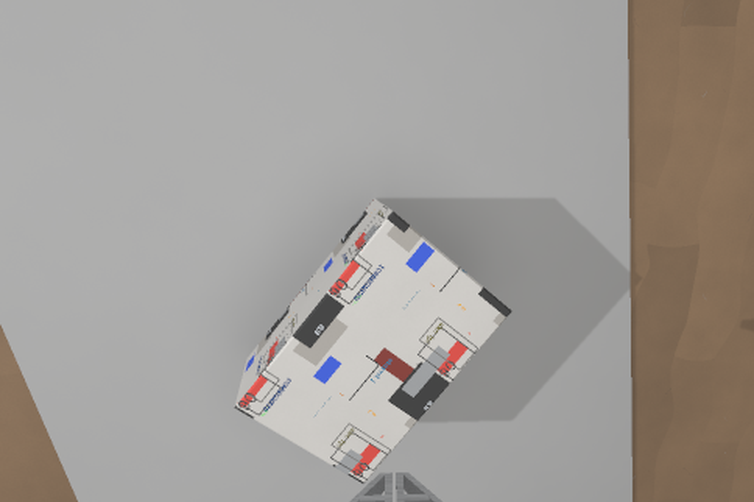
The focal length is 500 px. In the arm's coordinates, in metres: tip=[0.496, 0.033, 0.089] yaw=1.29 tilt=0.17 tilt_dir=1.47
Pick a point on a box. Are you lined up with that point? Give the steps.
Box: pixel (368, 345)
Where the gripper would land: (364, 374)
Offset right in the picture ≈ 0.003 m
Offset up in the picture ≈ 0.012 m
Picture right, in the arm's axes = (cos(yaw), sin(yaw)) = (cos(1.29), sin(1.29)) = (0.277, 0.961)
Picture up, in the arm's axes = (-sin(yaw), cos(yaw)) = (-0.961, 0.277)
Move = offset right * picture right + offset up * picture up = 0.003 * (0.277, 0.961) + 0.012 * (-0.961, 0.277) = (-0.011, 0.006) m
Target = tip + move = (0.496, 0.033) + (-0.011, 0.006) = (0.485, 0.039) m
Length of the move = sqrt((-0.011)^2 + 0.006^2) = 0.013 m
Lined up (within 0.02 m)? 0.013 < 0.02, so yes
